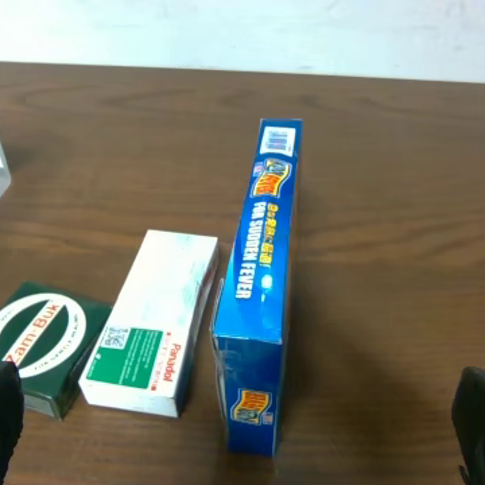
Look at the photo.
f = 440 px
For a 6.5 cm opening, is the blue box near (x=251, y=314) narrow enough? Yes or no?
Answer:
Yes
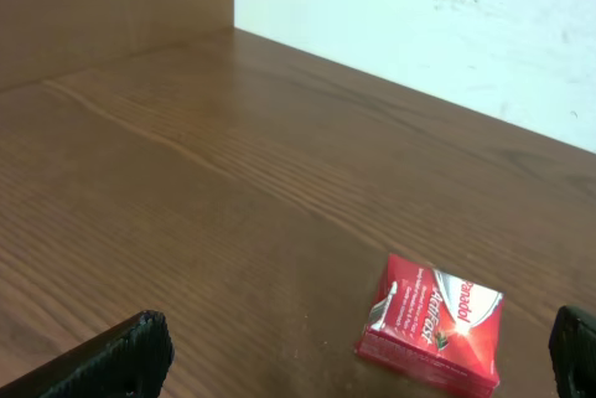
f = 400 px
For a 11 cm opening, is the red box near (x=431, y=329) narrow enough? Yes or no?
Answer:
Yes
